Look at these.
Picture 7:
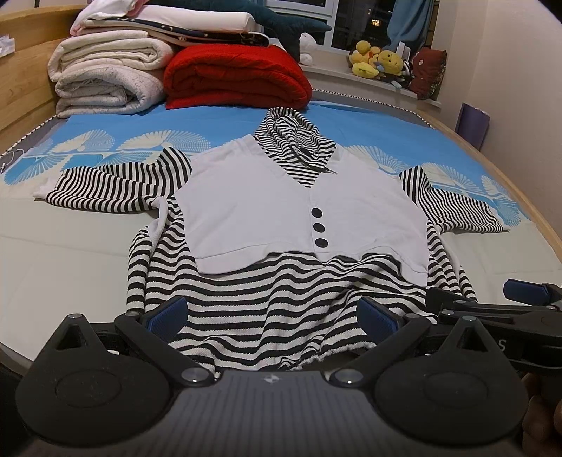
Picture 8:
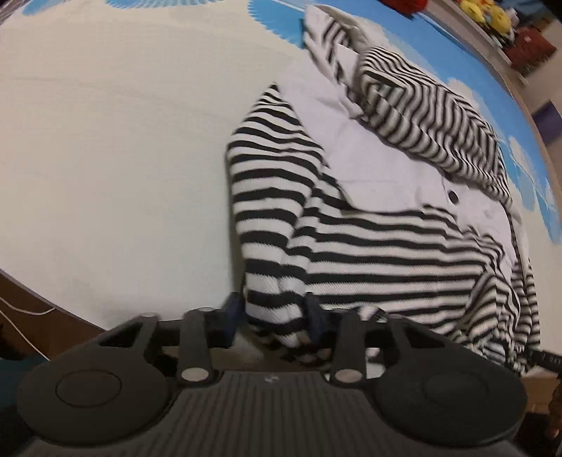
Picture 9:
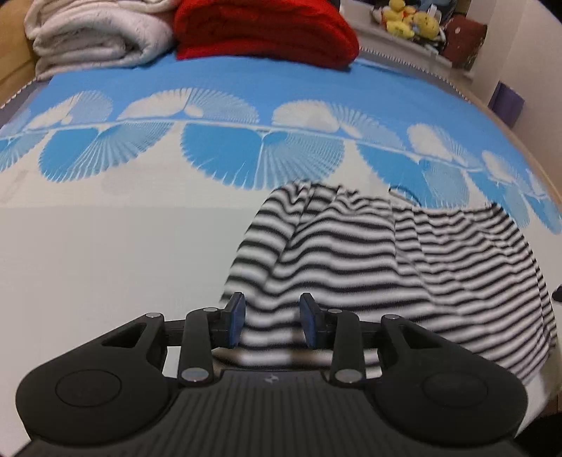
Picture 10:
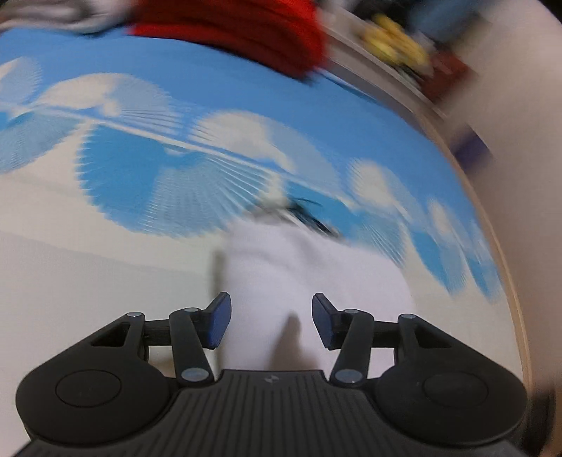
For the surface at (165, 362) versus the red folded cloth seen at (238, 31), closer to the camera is the surface at (165, 362).
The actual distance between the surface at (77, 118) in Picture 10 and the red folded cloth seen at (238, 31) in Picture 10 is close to 46.3 cm.
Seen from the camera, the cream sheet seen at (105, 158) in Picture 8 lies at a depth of 17.9 cm.
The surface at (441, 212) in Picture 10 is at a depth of 61.8 cm.
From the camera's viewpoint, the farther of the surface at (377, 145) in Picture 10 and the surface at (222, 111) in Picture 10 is the surface at (377, 145) in Picture 10.
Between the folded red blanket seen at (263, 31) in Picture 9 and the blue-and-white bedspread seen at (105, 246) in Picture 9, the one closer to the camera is the blue-and-white bedspread.
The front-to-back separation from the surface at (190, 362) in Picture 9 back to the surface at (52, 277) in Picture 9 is 14.7 cm.
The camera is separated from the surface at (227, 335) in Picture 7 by 26.0 cm.
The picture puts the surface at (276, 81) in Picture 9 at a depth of 57.4 cm.
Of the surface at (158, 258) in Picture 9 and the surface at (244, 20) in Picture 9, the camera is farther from the surface at (244, 20) in Picture 9.
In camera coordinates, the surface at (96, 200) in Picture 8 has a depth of 16.7 cm.
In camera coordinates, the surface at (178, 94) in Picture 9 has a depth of 47.7 cm.
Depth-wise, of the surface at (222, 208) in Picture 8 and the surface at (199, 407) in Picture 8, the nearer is the surface at (199, 407) in Picture 8.
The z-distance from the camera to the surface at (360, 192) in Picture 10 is 46.5 cm.
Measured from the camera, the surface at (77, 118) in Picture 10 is 27.8 cm away.
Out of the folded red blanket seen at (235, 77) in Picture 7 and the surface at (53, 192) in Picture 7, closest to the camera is the surface at (53, 192) in Picture 7.
